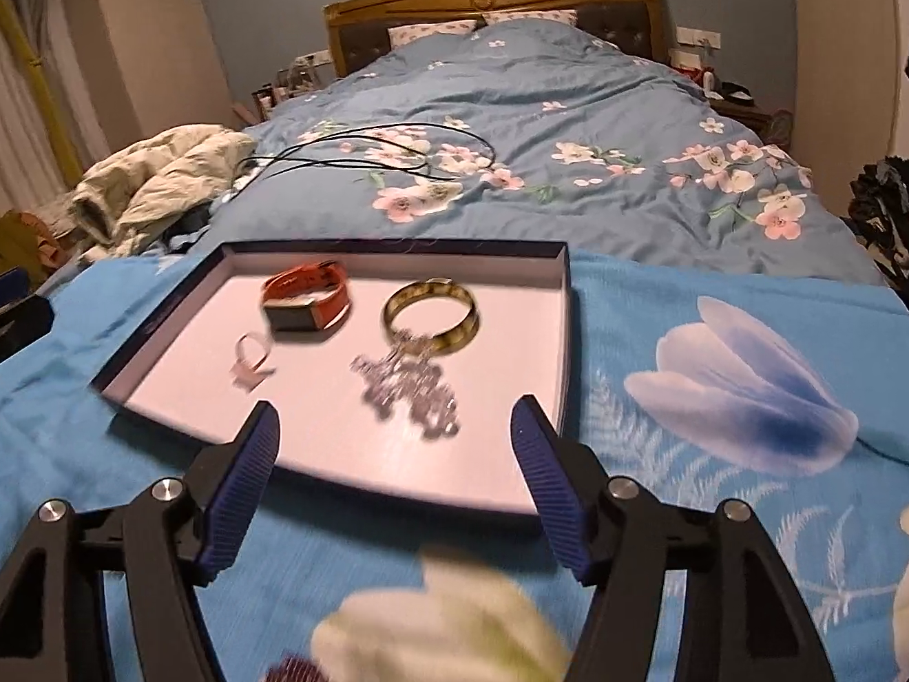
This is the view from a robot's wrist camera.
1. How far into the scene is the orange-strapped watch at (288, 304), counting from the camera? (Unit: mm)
280 mm.
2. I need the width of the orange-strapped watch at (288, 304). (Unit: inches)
2.4 in.
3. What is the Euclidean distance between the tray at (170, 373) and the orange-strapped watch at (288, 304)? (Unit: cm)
11.1 cm.
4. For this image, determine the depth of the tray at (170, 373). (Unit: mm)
285 mm.
